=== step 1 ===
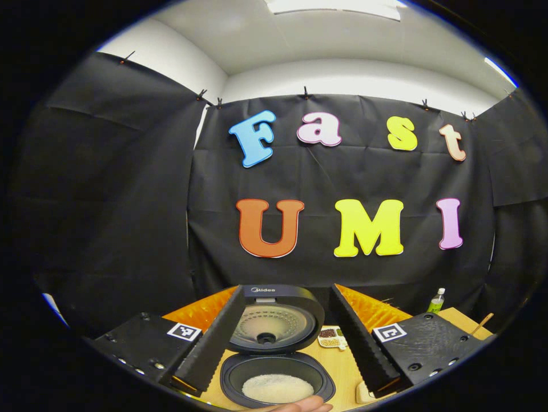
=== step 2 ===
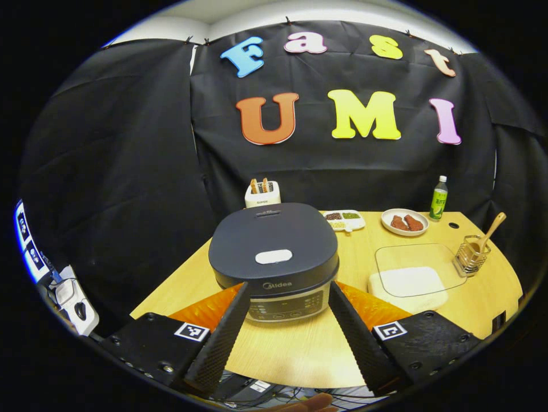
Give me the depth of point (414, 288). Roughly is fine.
25 cm

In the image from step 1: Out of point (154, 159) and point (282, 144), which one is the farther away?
point (282, 144)

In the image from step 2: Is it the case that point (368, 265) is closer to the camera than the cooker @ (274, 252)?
no

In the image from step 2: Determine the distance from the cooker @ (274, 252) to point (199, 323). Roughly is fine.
19 cm

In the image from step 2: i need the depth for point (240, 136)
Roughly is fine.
80 cm

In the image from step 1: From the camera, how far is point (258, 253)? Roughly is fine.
77 cm

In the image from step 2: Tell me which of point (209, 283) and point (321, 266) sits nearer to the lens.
point (321, 266)

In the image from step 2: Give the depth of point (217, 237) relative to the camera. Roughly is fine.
31 cm

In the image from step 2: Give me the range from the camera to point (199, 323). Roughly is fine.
7 cm

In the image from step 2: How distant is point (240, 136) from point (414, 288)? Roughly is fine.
91 cm

